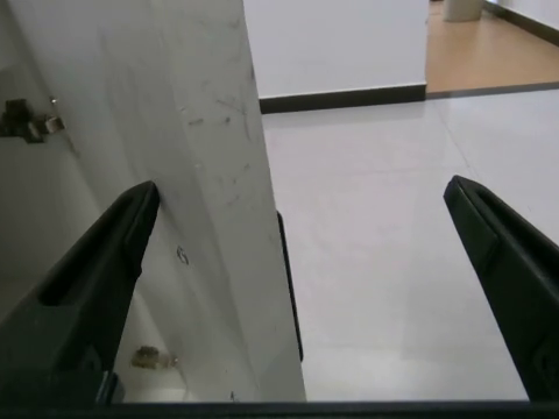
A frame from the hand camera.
Could you tell me how far apart point (113, 218) and point (543, 367) really are, in cm? Just the number.
10.6

Tell me if point (551, 310) is nearer to the camera than 10 centimetres. Return a boolean.
True

Find the depth of point (113, 218). In cm, please. Just the number.
10.1

Distance of point (552, 386) relative to point (126, 208), in cm? Just the number.
10.7

Under 6 centimetres from the camera, point (546, 286)? Return a boolean.
False

Range to point (512, 239), in cm? Just the number.
9.4

I'd like the distance from the camera to point (552, 386). In cm, please. Just the number.
7.7

How far off is point (543, 367) from whoever took this picture, in cm? Just the number.
8.0

